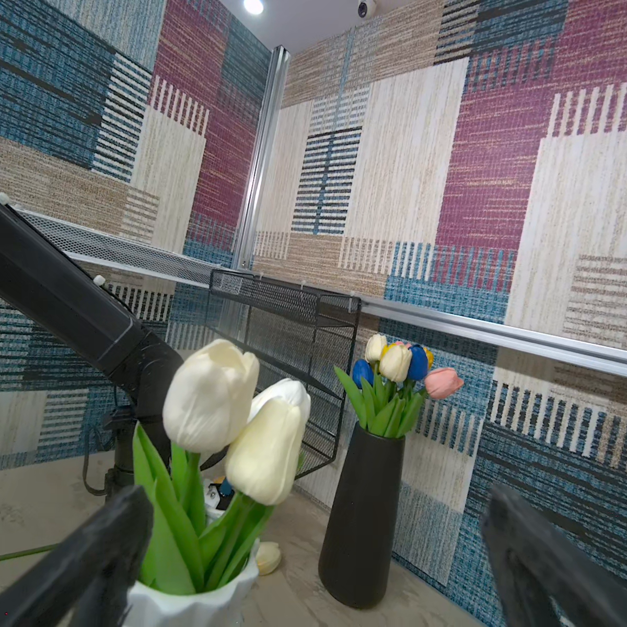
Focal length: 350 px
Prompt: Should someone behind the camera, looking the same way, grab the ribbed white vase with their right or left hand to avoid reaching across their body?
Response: Left

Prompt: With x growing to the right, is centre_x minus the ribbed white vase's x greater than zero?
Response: Yes

